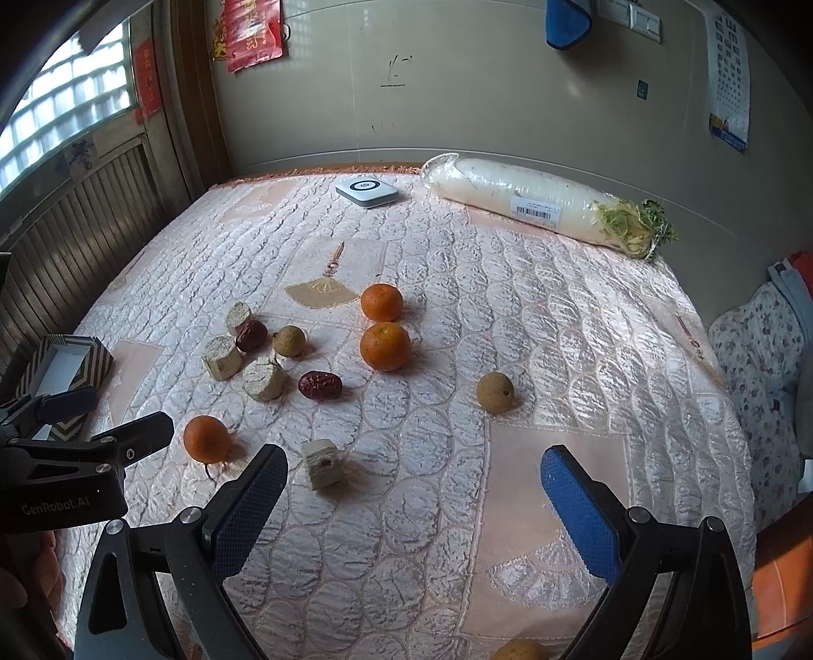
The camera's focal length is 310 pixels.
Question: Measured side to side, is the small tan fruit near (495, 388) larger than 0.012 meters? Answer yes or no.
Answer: yes

